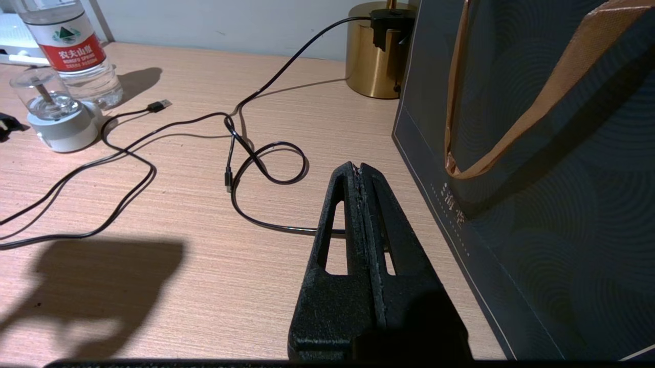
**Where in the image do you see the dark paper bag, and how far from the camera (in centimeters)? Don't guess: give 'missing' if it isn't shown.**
(538,153), 19.9 centimeters

